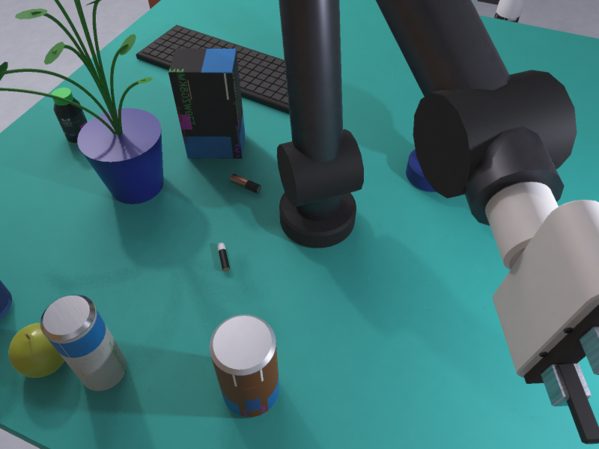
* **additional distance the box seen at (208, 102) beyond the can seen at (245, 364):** 273 mm
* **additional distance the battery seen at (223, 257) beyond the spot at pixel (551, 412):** 127 mm
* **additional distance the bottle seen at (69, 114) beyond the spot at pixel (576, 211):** 544 mm
